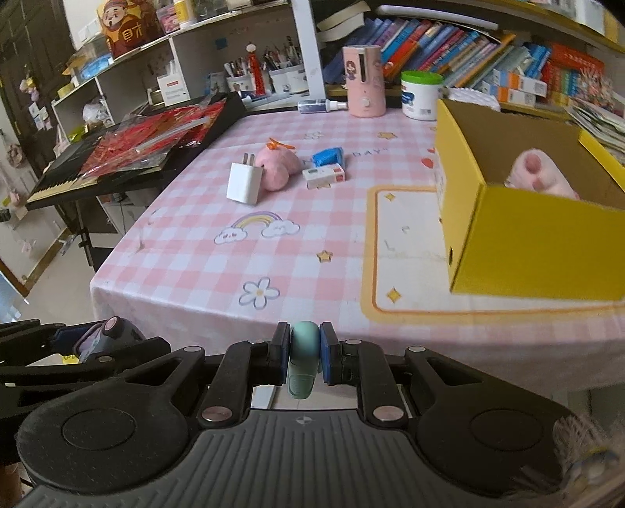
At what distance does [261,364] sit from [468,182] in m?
0.198

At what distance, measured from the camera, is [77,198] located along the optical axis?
0.661m

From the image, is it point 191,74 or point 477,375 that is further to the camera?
point 191,74

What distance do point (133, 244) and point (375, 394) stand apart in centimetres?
42.0

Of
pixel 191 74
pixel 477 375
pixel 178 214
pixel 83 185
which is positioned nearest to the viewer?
pixel 477 375

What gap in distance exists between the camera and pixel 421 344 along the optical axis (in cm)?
22.4

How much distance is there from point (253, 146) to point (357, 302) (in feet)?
1.355

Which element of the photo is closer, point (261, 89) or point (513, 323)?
point (513, 323)

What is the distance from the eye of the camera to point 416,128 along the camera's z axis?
50.7 centimetres

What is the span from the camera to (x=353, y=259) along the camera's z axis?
0.295 meters

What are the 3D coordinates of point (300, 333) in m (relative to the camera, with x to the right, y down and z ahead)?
(-0.001, 0.030, 0.116)

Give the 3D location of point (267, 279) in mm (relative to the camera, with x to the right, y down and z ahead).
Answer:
(-35, 19, 294)

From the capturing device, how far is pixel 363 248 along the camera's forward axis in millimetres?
303

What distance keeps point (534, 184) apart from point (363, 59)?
1.345ft

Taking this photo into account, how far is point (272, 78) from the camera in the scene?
777mm

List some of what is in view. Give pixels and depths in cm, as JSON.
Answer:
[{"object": "plush paw", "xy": [541, 174], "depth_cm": 25.1}, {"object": "mint case", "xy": [303, 360], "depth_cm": 11.5}]

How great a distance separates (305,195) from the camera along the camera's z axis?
1.273 ft

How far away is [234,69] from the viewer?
0.779m
